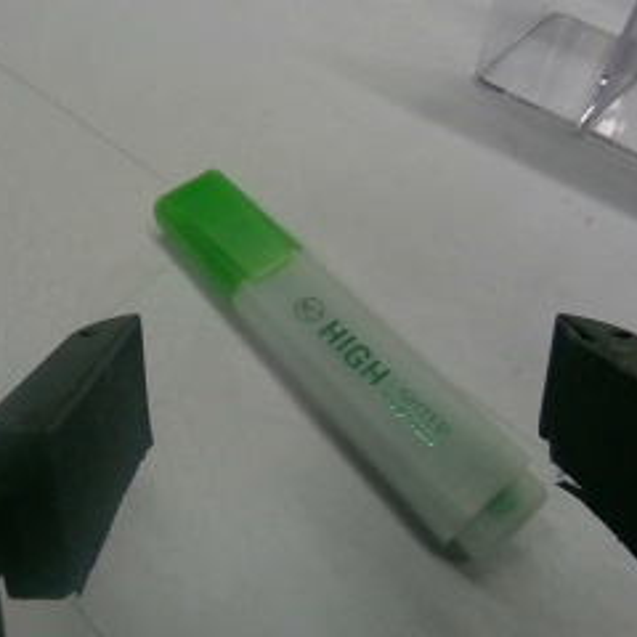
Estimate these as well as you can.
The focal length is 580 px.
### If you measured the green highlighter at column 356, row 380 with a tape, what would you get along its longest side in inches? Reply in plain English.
It measures roughly 4.7 inches.

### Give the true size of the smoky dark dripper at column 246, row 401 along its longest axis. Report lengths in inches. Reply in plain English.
I can't spot any smoky dark dripper.

